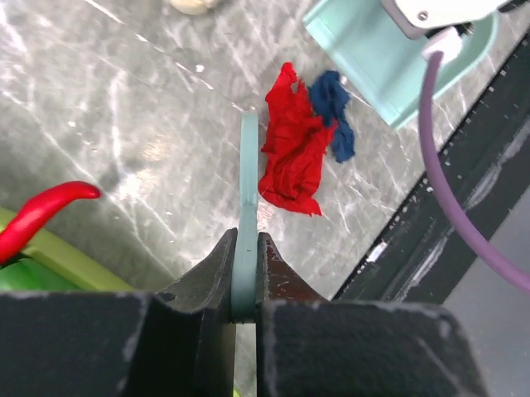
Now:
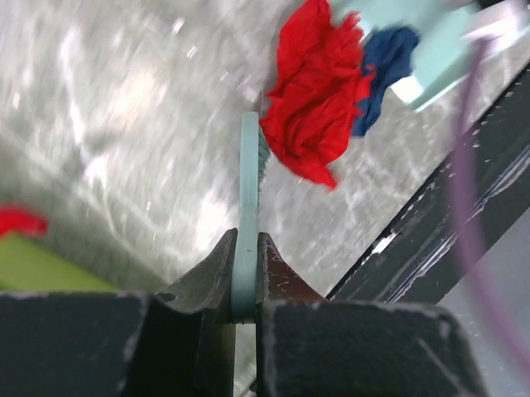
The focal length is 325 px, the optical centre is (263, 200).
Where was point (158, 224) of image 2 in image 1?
[176, 230]
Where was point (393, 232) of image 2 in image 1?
[384, 242]
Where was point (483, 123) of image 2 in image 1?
[451, 144]
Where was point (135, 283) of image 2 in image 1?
[152, 286]
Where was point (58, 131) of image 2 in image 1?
[101, 149]
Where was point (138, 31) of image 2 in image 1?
[170, 72]
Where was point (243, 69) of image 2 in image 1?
[250, 100]
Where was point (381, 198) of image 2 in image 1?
[370, 210]
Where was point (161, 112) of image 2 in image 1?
[183, 133]
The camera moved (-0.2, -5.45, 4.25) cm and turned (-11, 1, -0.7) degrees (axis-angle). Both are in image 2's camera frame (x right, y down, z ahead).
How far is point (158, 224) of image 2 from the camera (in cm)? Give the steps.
Same point in image 1: (176, 230)
Lens distortion: small
Corrected for the turn = (176, 230) rotated by (11, -1, 0.7) degrees = (170, 166)
Disparity in y = 166 - 224 = -58 px
Pixels from centre = 166 - 200 = -34 px
Depth = (focal length × move down - pixels from centre × move ahead) / disparity = (325 × (-5.45) - (-34) × 4.25) / (-58) = (-1771.25 - (-144.5)) / (-58) = -1626.75 / (-58) = 28.0 cm
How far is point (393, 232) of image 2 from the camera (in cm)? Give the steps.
Same point in image 1: (384, 242)
Lens distortion: small
Corrected for the turn = (384, 242) rotated by (11, -1, 0.7) degrees = (377, 181)
Disparity in y = 181 - 232 = -51 px
Pixels from centre = 181 - 200 = -19 px
Depth = (focal length × move down - pixels from centre × move ahead) / disparity = (325 × (-5.45) - (-19) × 4.25) / (-51) = (-1771.25 - (-80.75)) / (-51) = -1690.5 / (-51) = 33.1 cm
